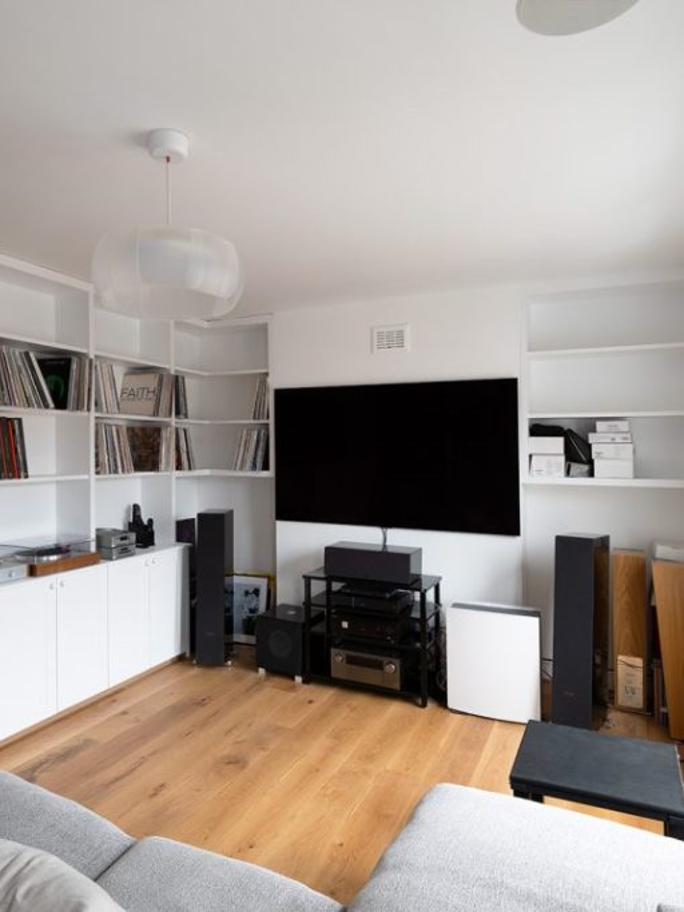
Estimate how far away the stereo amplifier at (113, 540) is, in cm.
380.3
